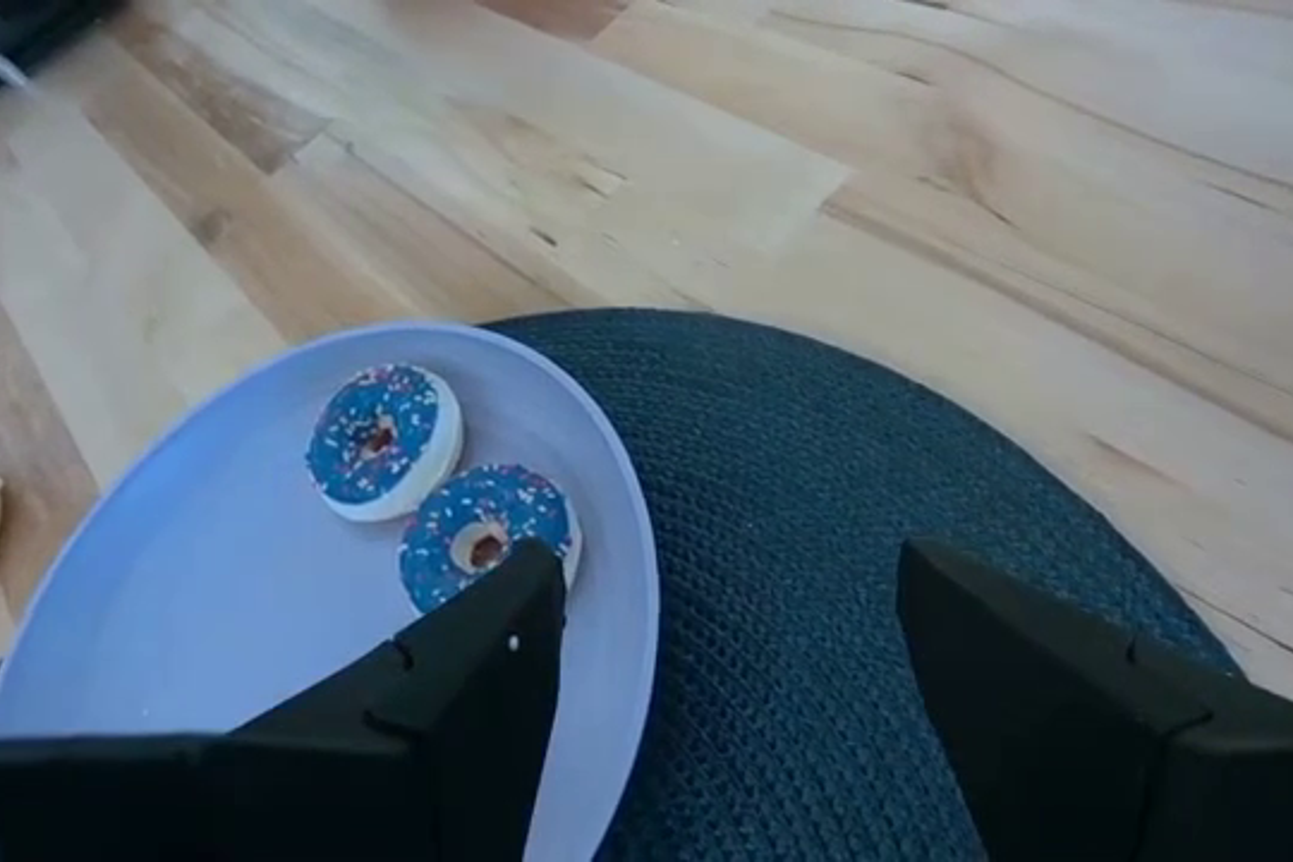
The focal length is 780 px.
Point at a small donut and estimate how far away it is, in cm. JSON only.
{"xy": [499, 506], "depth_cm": 20.7}
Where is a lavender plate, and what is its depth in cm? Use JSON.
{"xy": [216, 595], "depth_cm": 23.7}
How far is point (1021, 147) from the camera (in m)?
0.241
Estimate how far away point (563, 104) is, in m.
0.318
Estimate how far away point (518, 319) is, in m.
0.262
